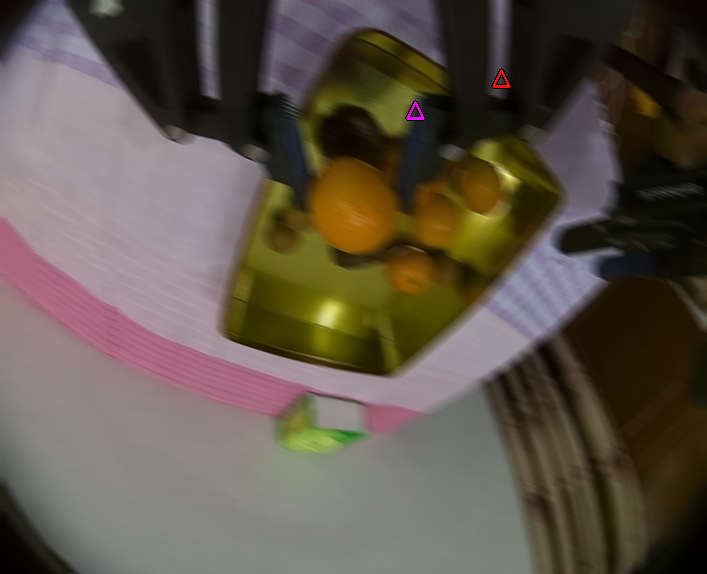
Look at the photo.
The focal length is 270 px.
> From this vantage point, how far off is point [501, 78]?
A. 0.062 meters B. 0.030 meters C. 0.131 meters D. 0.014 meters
C.
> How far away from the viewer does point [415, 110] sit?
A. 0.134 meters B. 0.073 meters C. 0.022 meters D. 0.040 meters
B.
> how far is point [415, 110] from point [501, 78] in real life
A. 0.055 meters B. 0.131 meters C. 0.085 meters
B.
